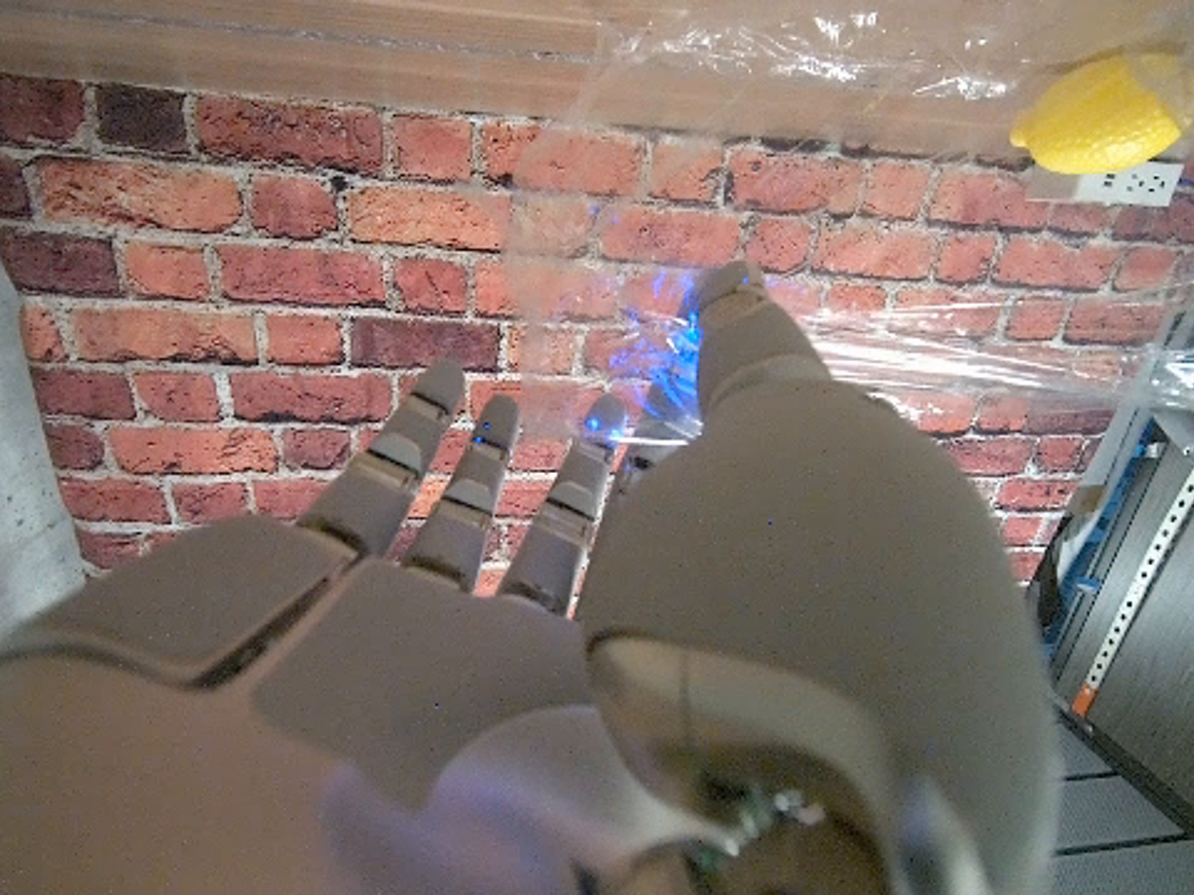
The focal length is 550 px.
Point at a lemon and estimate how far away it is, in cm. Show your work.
Location: (1098, 125)
Edge pixels: (1073, 73), (1156, 156)
Span in the image = √((1156 − 1073)² + (156 − 73)²) = 117 px
True span ≈ 6.4 cm
Depth = focal length × true span / span in the image = 550 × 6.4 / 117 = 30.1 cm
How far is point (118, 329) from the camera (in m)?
0.636
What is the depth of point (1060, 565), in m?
2.001
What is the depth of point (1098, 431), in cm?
91.9
